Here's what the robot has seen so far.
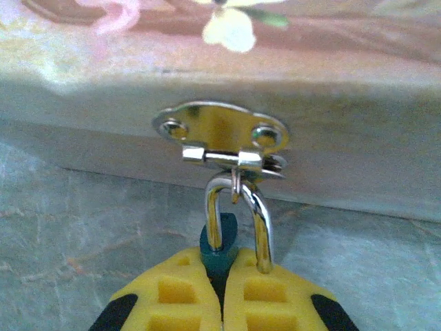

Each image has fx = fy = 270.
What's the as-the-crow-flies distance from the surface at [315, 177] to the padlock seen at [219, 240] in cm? 3.3 centimeters
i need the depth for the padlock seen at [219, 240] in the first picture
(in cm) 7.7 centimeters
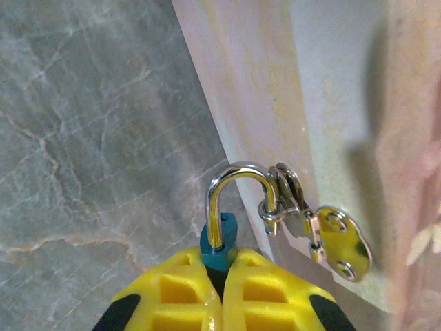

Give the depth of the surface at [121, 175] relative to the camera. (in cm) 11.1 centimeters
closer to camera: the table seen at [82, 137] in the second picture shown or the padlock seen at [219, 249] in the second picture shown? The padlock
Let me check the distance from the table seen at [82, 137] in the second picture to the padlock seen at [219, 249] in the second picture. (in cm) 6.6 centimeters
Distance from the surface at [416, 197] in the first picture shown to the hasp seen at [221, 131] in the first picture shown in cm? 6.2 centimeters
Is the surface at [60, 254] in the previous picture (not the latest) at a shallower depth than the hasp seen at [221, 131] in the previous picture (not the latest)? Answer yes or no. No
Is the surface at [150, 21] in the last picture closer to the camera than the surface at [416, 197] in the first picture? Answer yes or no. No
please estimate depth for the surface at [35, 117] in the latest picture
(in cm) 9.2 centimeters
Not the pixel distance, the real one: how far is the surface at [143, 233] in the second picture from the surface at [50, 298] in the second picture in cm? 4.8 centimeters
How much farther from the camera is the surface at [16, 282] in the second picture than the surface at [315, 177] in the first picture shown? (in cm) 3.3 centimeters
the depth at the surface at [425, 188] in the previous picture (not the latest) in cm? 6.9 centimeters
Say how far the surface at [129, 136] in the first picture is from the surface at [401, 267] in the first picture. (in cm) 10.4 centimeters
